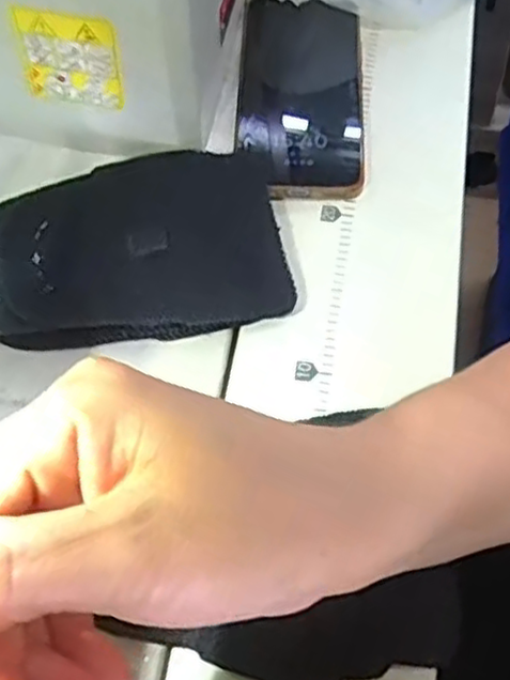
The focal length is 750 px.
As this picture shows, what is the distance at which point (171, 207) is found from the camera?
40.3 centimetres

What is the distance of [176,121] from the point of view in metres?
0.408

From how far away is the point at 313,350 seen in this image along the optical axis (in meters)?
0.393

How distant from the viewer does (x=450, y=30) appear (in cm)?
47.2

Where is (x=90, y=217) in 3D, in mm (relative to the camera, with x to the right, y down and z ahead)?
(-85, -64, 396)

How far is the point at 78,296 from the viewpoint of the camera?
376mm

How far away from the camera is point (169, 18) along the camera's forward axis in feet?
1.127

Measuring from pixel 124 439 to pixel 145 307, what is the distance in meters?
0.206

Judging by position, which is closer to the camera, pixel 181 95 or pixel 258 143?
pixel 181 95

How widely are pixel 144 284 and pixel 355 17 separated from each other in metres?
0.245

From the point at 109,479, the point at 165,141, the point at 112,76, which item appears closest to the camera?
the point at 109,479

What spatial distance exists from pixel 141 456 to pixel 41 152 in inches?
12.38

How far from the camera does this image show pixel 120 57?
37.0 cm

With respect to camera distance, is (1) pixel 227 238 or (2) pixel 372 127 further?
(2) pixel 372 127

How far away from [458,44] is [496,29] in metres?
0.627

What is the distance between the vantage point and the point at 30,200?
0.403 m

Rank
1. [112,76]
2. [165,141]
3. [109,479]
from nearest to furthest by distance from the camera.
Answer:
[109,479] → [112,76] → [165,141]

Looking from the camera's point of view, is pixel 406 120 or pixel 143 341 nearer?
pixel 143 341

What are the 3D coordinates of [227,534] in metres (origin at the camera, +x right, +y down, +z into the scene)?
(-0.006, 0.043, 0.171)

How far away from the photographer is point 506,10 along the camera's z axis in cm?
98.6

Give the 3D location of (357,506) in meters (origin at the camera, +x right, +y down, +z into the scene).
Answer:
(0.025, 0.040, 0.185)

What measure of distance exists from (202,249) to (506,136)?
0.751 meters
